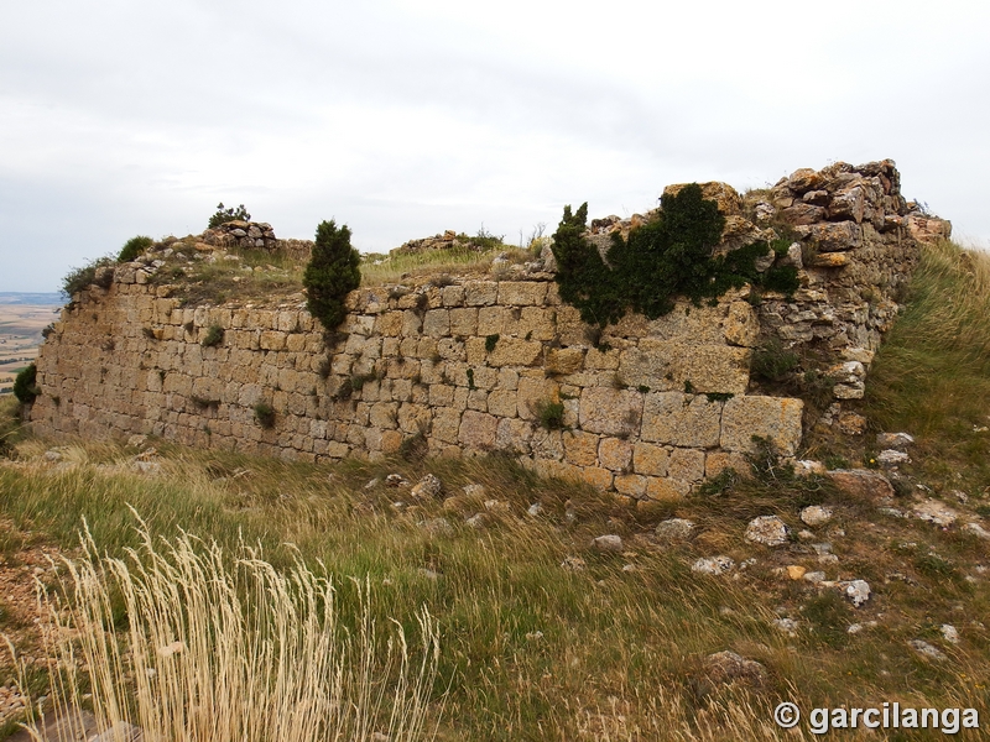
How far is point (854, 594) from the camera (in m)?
4.582
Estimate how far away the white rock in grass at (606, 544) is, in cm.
588.7
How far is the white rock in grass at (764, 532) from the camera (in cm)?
539.8
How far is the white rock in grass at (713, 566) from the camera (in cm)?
524.6
